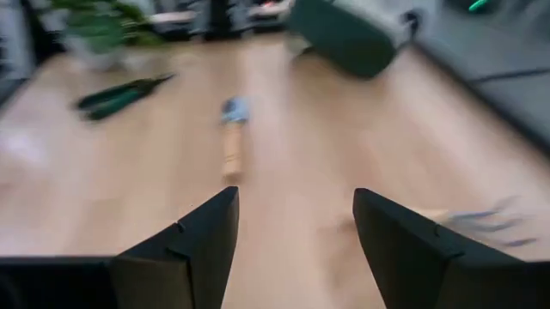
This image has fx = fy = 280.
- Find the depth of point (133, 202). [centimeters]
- approx. 29.6 cm
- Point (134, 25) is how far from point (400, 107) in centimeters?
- approx. 46.4 cm
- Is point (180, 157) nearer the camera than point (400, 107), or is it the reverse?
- point (180, 157)
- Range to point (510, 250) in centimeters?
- approx. 24.5 cm
